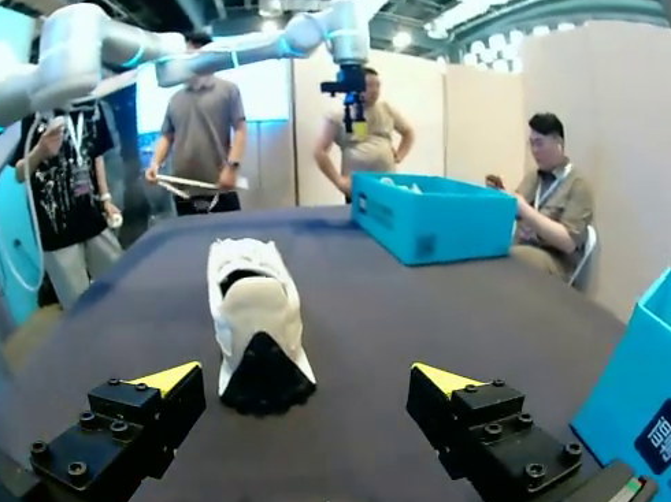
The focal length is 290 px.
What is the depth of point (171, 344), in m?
0.326
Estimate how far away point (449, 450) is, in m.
0.067
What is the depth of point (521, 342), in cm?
29.4
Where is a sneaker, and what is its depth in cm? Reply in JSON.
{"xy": [252, 319], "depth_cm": 21.6}
